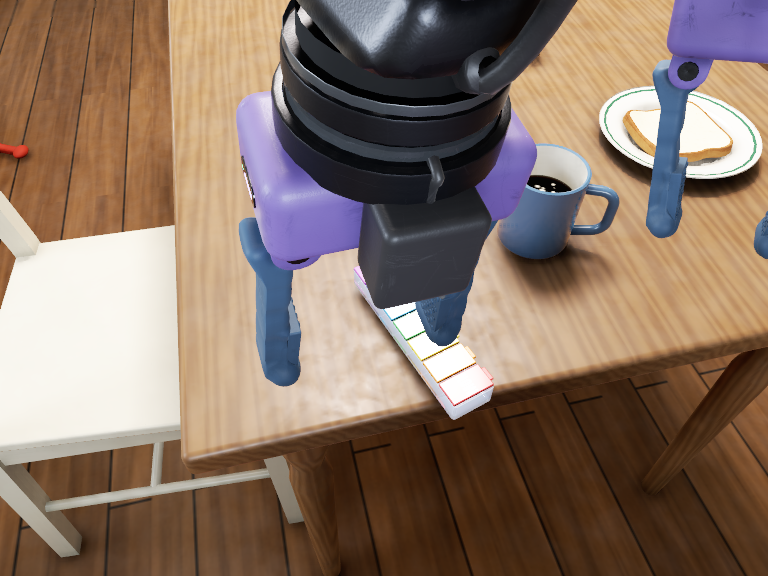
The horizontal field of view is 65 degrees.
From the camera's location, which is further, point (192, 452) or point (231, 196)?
point (231, 196)

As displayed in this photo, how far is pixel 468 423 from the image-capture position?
1.35 meters

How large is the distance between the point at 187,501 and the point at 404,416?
0.88m

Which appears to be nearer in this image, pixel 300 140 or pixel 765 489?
pixel 300 140

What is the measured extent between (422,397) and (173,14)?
828 millimetres

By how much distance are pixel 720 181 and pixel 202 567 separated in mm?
1097

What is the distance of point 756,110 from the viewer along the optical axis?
834mm

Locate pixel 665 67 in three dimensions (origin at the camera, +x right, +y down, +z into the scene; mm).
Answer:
(140, -109, 297)

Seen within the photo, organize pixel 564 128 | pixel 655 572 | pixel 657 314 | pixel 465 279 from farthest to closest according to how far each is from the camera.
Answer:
pixel 655 572 → pixel 564 128 → pixel 657 314 → pixel 465 279

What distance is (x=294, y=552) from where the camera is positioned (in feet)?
3.84

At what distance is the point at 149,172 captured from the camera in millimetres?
1918

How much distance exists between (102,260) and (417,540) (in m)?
0.80

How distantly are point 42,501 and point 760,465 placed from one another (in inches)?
55.77

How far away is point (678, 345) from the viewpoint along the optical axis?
22.70 inches

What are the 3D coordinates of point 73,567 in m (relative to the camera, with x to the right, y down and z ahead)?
(-0.597, 0.537, 1.151)

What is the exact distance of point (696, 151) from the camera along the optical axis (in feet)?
2.44

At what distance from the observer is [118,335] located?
94.7cm

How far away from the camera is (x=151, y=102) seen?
7.133 ft

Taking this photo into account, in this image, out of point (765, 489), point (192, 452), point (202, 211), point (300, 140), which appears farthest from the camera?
point (765, 489)

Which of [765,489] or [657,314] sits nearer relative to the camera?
[657,314]

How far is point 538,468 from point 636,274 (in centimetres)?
76.6

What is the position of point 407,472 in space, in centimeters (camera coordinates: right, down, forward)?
(5.0, 39.4, 127.7)

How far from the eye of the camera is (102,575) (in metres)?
1.14
